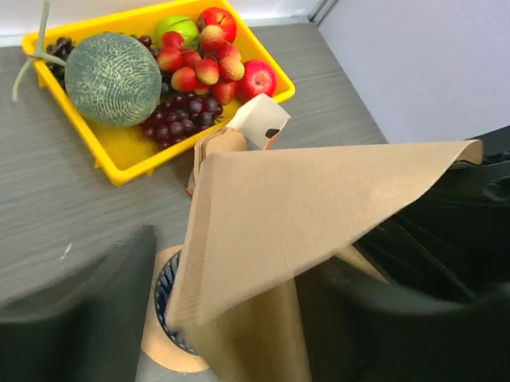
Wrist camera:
From the camera's viewpoint, the closer of the yellow tray and the green melon is the green melon.
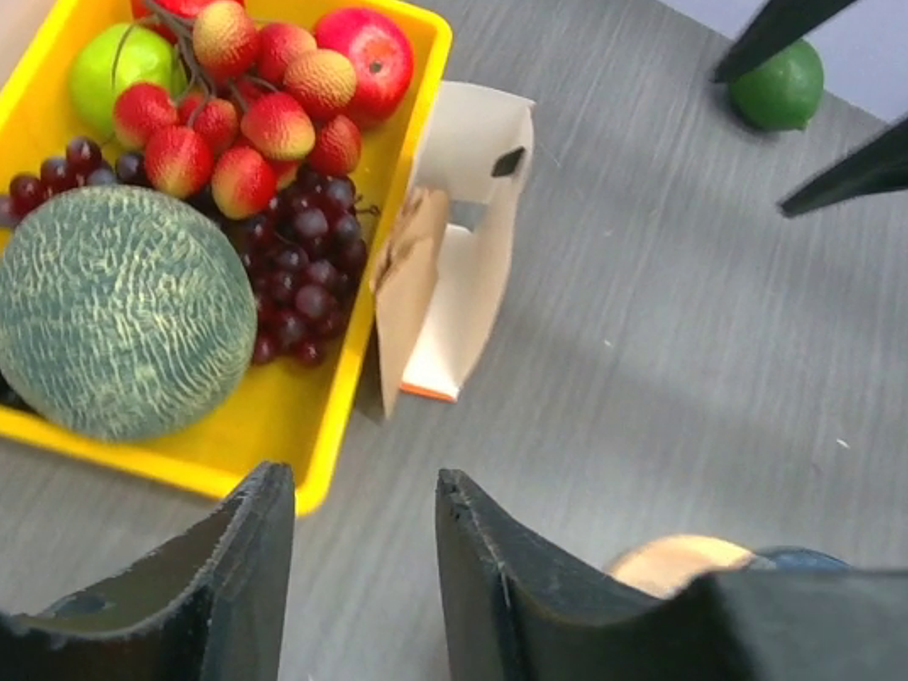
From the camera's viewpoint, the closer of the green lime located at [780, 95] and the carton is the carton.
